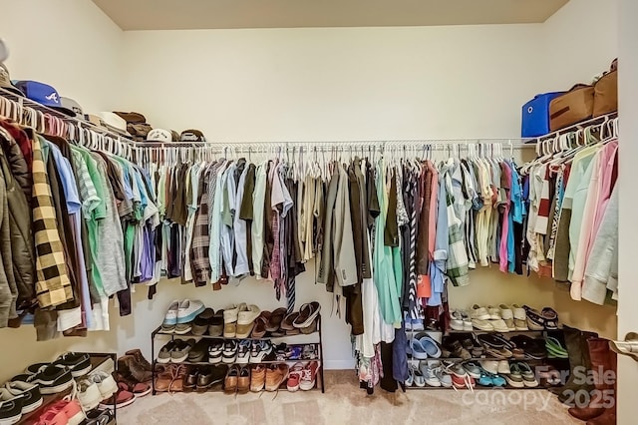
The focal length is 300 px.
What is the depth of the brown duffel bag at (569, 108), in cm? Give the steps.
Endpoints: (593, 86), (550, 131)
True size ≈ 36.9 cm
Size in the image = sqrt((593 - 550)^2 + (131 - 86)^2) = 62 px
Depth = focal length * true size / size in the image = 300 * 36.9 / 62 = 178.5 cm
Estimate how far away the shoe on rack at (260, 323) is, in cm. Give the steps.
Endpoints: (266, 310), (257, 338)
True size ≈ 21.2 cm
Size in the image = sqrt((266 - 257)^2 + (338 - 310)^2) = 29 px
Depth = focal length * true size / size in the image = 300 * 21.2 / 29 = 219.3 cm
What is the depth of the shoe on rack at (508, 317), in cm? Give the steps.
Endpoints: (504, 304), (511, 331)
True size ≈ 20.0 cm
Size in the image = sqrt((511 - 504)^2 + (331 - 304)^2) = 28 px
Depth = focal length * true size / size in the image = 300 * 20.0 / 28 = 214.3 cm
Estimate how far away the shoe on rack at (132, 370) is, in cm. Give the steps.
Endpoints: (117, 368), (151, 368)
True size ≈ 24.3 cm
Size in the image = 151 - 117 = 34 px
Depth = focal length * true size / size in the image = 300 * 24.3 / 34 = 214.4 cm
